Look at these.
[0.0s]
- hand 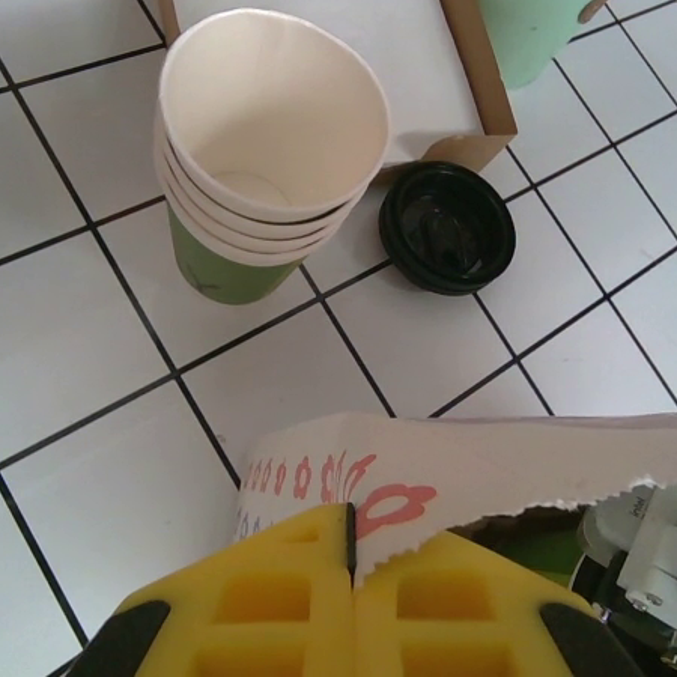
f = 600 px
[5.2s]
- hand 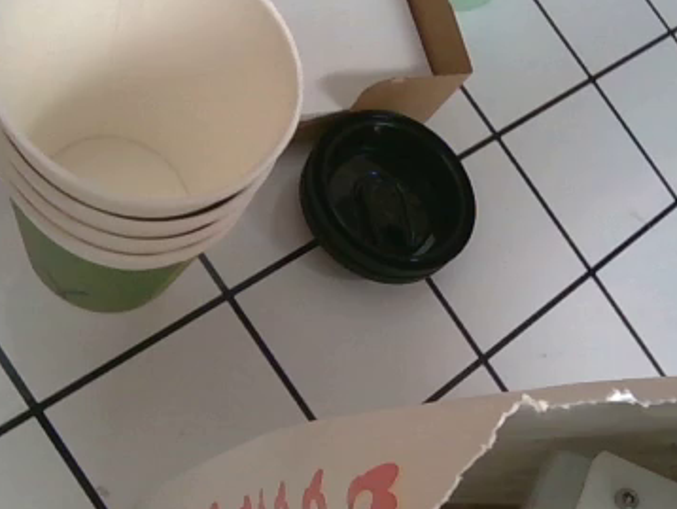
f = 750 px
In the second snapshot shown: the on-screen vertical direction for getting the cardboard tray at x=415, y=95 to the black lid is down
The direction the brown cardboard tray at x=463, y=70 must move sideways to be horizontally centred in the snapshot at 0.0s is left.
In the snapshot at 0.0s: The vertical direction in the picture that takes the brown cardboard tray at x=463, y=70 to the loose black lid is down.
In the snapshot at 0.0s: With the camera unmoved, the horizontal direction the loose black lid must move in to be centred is left.
